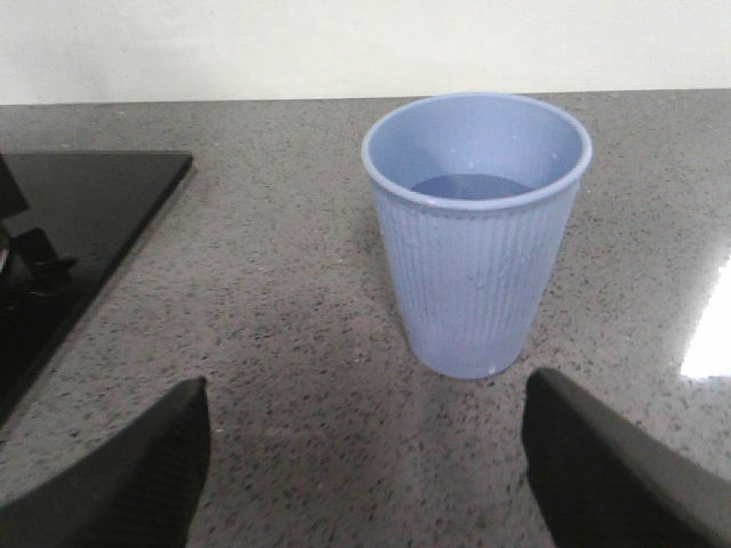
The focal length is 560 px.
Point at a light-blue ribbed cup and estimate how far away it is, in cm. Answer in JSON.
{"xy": [471, 262], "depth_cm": 19.3}
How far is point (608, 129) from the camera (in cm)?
40.8
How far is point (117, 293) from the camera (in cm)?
32.2
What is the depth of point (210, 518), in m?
0.217
